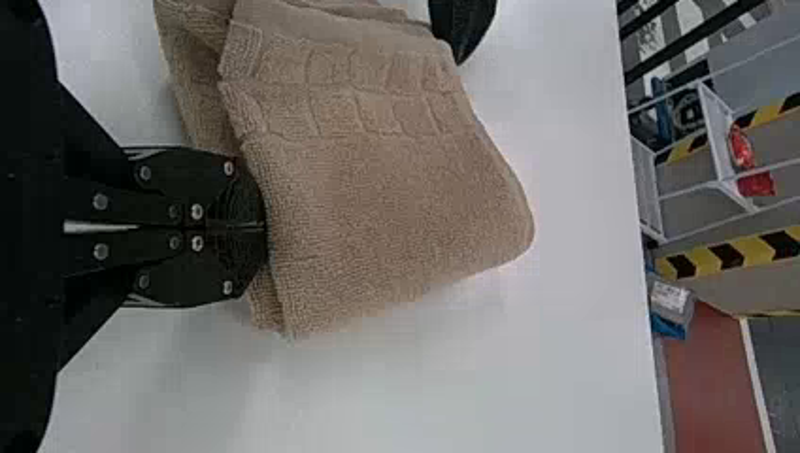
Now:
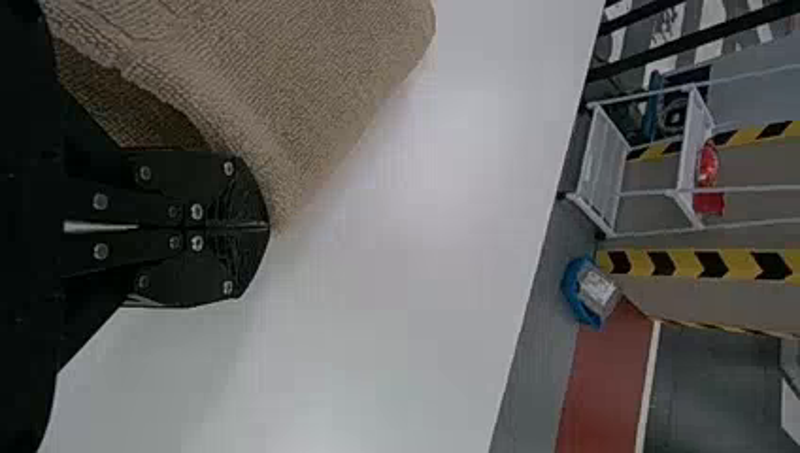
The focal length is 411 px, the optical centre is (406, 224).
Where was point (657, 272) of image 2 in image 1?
[726, 266]
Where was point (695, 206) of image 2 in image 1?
[742, 191]
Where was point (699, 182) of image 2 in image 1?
[738, 167]
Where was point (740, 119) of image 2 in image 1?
[755, 99]
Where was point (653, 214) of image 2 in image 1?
[701, 209]
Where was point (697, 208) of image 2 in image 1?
[745, 193]
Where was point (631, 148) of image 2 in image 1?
[655, 153]
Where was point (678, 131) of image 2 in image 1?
[697, 125]
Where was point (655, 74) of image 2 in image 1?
[655, 81]
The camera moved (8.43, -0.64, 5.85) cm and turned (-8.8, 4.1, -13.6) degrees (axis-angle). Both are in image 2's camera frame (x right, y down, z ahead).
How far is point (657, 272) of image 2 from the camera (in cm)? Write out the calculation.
Match in image 1: (726, 266)
Lens distortion: small
Without the rotation = (726, 266) rotated by (8.8, -4.1, 13.6) degrees = (667, 269)
Shift in x = 667 − 657 = 10 px
Pixels from centre = 667 − 406 = 261 px
Depth = (focal length × move right − pixels from centre × move ahead) ÷ shift = (411 × 8.43 − 261 × 5.85) ÷ 10 = (3464.73 − 1526.85) ÷ 10 = 1937.88 ÷ 10 = 193.8 cm
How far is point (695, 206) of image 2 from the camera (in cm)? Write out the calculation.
Match in image 1: (742, 191)
Lens distortion: small
Without the rotation = (742, 191) rotated by (8.8, -4.1, 13.6) degrees = (704, 204)
Shift in x = 704 − 695 = 9 px, too small to triangulate
Estimated depth ≈ 167.0 cm
